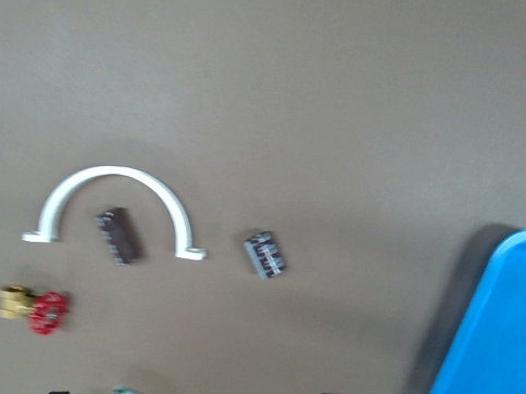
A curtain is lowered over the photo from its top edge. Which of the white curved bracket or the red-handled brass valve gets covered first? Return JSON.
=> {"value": "the white curved bracket"}
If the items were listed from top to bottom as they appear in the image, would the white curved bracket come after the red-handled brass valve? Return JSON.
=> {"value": "no"}
